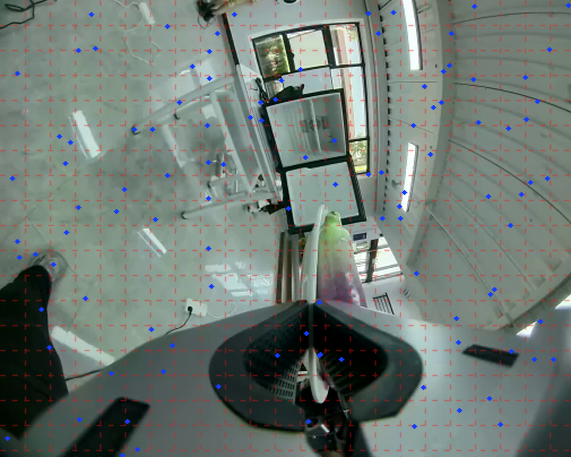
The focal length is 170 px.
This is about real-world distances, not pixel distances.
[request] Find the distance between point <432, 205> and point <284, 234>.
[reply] As the crow flies, point <432, 205> to point <284, 234> is 3.02m.
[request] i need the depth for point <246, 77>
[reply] Along the camera's viewing axis, point <246, 77> is 0.69m out.
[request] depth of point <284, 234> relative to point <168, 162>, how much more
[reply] The additional distance from the camera to point <284, 234>, beyond point <168, 162>, is 2.82m.
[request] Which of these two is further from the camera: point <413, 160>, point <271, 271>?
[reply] Looking at point <413, 160> and point <271, 271>, the one further back is point <271, 271>.
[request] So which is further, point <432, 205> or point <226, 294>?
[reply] Depth comparison of point <432, 205> and point <226, 294>: the farther is point <432, 205>.
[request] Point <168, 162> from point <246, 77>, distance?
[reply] The vector from point <168, 162> to point <246, 77> has a length of 0.84m.
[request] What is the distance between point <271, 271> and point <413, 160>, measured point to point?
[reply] The distance separating point <271, 271> and point <413, 160> is roughly 2.82m.
